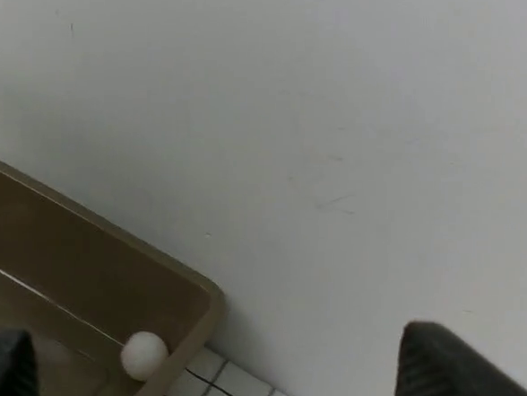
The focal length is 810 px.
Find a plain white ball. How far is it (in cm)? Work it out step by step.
Pixel: (145, 351)
Edges: (125, 371), (159, 338)
Size in pixels = √((159 − 125)² + (371 − 338)²) = 47 px
Actual size ≈ 3.9 cm
Distance = focal length × actual size / size in pixels = 810 × 3.9 / 47 = 67.2 cm
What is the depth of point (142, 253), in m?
0.70
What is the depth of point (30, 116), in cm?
75.6
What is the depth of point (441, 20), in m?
0.55
